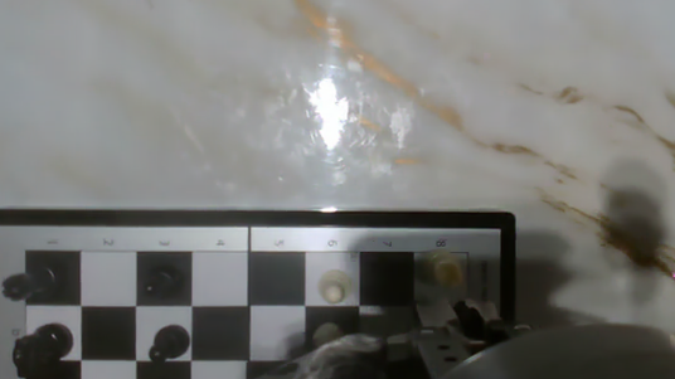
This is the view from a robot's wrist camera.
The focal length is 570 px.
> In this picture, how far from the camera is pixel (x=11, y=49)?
251 mm
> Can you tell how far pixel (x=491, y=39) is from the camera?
247 mm
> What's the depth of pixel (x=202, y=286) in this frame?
235 mm
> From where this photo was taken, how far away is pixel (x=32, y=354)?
235 mm
